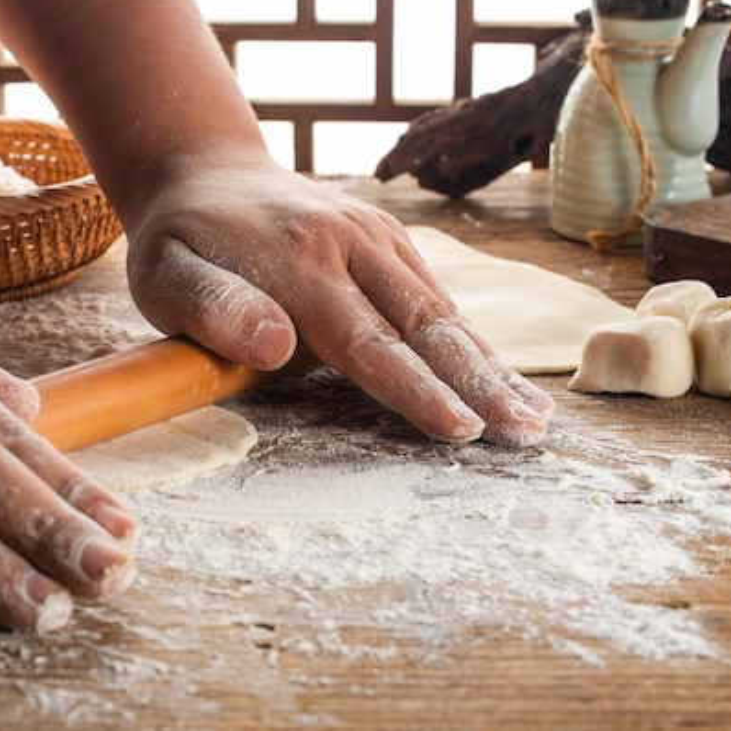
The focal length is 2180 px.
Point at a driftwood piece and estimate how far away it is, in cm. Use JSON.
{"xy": [489, 127], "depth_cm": 160.7}
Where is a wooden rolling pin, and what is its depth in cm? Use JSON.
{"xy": [142, 388], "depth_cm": 112.2}
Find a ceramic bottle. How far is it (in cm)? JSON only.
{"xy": [652, 105], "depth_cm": 145.9}
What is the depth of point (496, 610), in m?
0.971
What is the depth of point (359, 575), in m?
0.997
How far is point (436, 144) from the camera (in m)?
1.611
